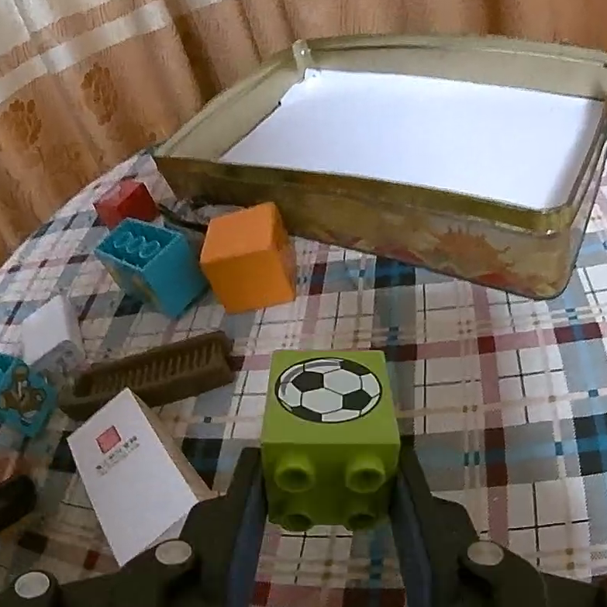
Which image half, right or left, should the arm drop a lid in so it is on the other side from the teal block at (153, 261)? right
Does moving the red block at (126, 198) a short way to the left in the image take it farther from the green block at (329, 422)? yes
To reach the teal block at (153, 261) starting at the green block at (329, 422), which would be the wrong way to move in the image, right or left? right
